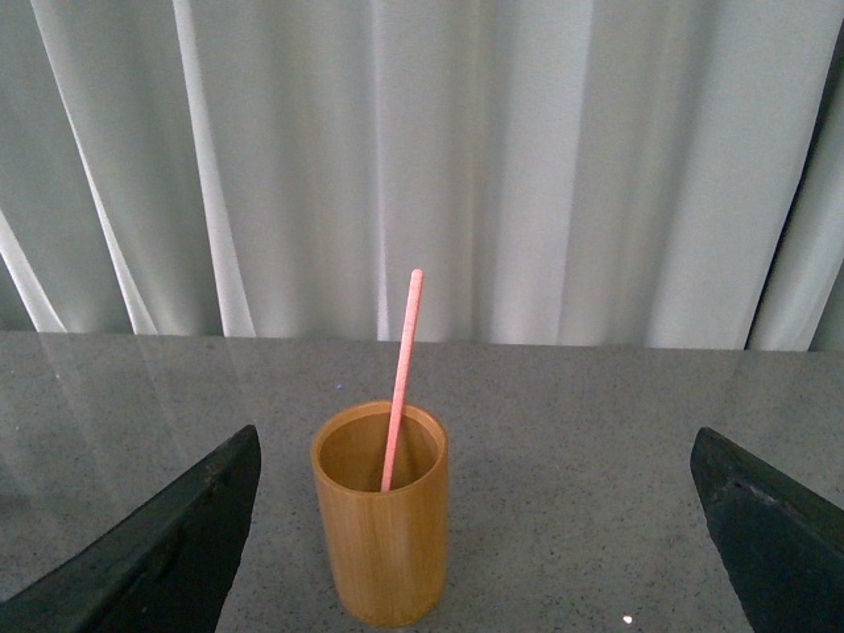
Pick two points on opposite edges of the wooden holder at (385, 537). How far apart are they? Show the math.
Physical size ≈ 7.5 cm
Edges: (322, 513), (446, 513)
Size in pixels = 446 - 322 = 124 px
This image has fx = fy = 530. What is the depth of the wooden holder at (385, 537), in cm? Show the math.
Distance from the camera = focal length × physical size / size in pixels = 530 × 7.5 / 124 = 32.1 cm
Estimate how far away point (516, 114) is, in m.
0.519
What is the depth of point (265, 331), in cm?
67.5
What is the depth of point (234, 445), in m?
0.090
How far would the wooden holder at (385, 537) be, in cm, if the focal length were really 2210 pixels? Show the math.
Distance from the camera = focal length × physical size / size in pixels = 2210 × 7.5 / 124 = 133.7 cm
